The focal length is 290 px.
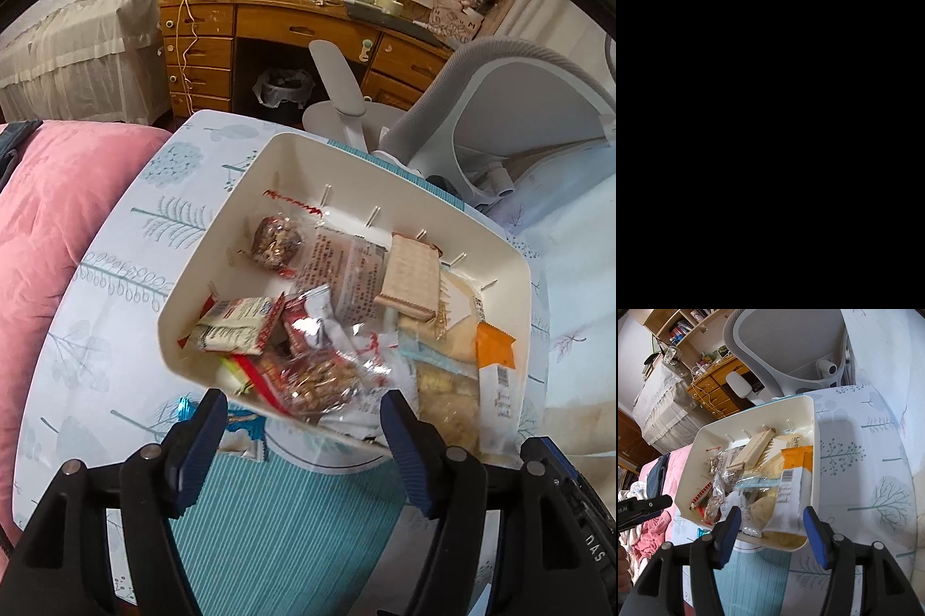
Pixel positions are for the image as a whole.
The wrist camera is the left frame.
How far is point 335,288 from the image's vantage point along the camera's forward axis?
0.250 meters

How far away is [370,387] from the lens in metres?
0.207

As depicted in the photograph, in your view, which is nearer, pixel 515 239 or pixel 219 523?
pixel 219 523

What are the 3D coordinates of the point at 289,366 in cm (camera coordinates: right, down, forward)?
(-1.4, 4.2, 20.9)

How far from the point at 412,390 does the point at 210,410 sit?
0.559 ft

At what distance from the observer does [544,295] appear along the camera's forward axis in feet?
1.230

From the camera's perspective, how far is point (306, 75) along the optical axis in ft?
3.648

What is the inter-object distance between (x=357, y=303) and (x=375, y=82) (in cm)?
94.8

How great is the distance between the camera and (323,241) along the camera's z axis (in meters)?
0.268

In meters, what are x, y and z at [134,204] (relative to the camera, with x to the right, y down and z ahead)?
(-0.211, -0.130, 0.296)

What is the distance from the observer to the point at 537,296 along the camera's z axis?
1.211 feet

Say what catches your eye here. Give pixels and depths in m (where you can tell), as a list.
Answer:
- wafer pack (412,275): 0.260 m
- blue wrapper (189,408)
- grey office chair (516,103)
- pink quilt (42,204)
- red-wrapped cake packet (315,379): 0.202 m
- cream plastic bin (254,190): 0.261 m

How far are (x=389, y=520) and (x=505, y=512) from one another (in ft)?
0.781

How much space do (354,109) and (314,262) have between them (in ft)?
1.105

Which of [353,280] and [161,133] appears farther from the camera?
[161,133]

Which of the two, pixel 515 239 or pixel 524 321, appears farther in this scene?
pixel 515 239

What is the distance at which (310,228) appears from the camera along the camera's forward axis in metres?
0.273

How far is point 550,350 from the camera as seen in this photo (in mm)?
342
